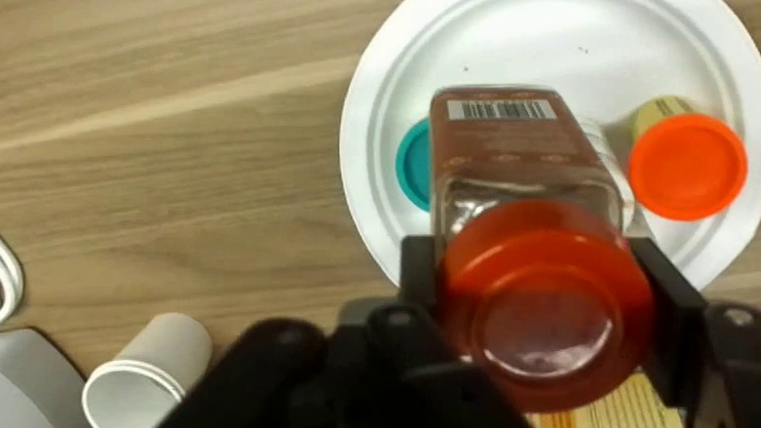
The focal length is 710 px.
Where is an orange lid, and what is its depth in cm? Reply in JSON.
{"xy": [688, 158], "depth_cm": 32.3}
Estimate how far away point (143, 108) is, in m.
0.41
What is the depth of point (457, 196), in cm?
15.7
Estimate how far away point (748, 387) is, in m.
0.10
